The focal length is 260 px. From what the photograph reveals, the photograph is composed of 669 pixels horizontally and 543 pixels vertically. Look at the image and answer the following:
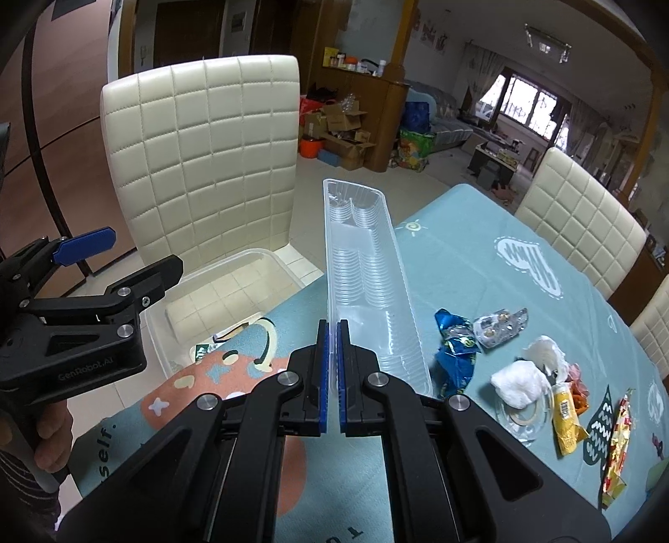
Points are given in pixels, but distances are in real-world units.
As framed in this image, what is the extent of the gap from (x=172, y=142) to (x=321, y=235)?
1.176 meters

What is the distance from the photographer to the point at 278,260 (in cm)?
46.0

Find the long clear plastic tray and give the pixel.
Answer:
[368,267]

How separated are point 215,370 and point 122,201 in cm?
36.0

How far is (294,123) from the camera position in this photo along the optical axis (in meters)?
0.477

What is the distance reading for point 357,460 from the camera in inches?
5.79

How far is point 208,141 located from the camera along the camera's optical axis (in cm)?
38.9

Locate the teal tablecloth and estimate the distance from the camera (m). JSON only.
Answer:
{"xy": [460, 267], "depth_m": 0.310}

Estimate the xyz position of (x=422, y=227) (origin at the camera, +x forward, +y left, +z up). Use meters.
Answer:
(0.358, -0.130, 0.060)

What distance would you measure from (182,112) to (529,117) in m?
6.030

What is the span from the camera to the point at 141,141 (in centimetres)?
29.2

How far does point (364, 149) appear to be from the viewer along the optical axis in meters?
2.092

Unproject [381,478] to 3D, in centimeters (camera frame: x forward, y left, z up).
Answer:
(13.8, -3.4, -15.2)

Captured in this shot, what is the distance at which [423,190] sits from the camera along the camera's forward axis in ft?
7.076

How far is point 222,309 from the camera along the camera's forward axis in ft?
1.819

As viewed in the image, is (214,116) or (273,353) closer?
(273,353)

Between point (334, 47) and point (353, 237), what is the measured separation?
2668mm

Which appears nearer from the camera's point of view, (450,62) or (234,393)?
(234,393)
